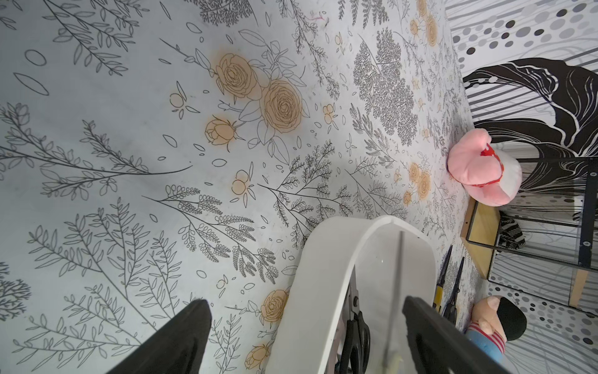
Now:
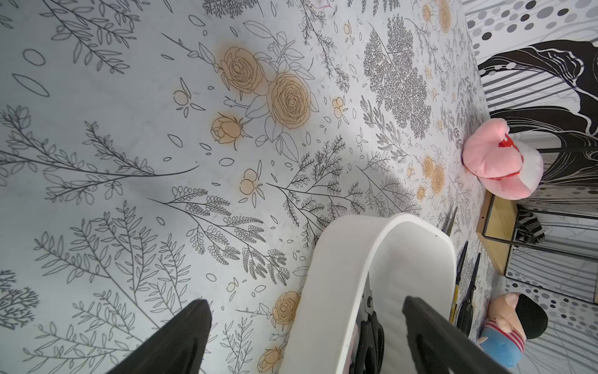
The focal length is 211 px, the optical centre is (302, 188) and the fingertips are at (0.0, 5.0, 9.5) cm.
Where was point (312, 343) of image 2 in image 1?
[298, 339]
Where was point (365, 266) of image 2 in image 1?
[349, 266]
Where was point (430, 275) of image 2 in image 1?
[412, 276]
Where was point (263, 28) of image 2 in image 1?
[258, 36]
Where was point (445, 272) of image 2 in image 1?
[427, 273]
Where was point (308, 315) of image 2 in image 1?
[296, 313]
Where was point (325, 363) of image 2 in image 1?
[310, 357]
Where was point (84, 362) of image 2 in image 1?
[73, 355]
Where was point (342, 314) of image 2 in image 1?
[327, 312]
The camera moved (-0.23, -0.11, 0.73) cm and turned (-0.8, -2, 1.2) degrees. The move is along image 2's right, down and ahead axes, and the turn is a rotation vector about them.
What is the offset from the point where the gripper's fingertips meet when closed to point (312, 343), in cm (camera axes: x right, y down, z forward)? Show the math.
Match in image 1: (298, 339)
Lens distortion: small
Without the rotation = (298, 339) rotated by (0.8, 2, -1.2) degrees = (308, 335)
Shift in y = 335 - 343 = -8 px, too small to triangulate
Depth by eye ≈ 14.6 cm
Right of the camera ≈ 0.7 cm
Down from the camera ≈ 10.1 cm
Offset = (right, down, depth) - fingertips = (0.7, 10.1, 14.6) - (0.0, 5.0, 9.5) = (0.7, 5.1, 5.1) cm
If I closed now, would that point be between the fingertips? no
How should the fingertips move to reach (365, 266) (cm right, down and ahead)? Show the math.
Match in image 1: (349, 266)
Lens distortion: small
Without the rotation = (349, 266) rotated by (0.8, 2, -1.2) degrees = (358, 262)
Shift in x = 358 - 365 = -7 px, too small to triangulate
Depth by eye ≈ 13.2 cm
Right of the camera ≈ 3.9 cm
Down from the camera ≈ 4.6 cm
Offset = (right, down, depth) - fingertips = (3.9, 4.6, 13.2) - (0.0, 5.0, 9.5) = (3.9, -0.4, 3.7) cm
If I closed now, would that point be between the fingertips? no
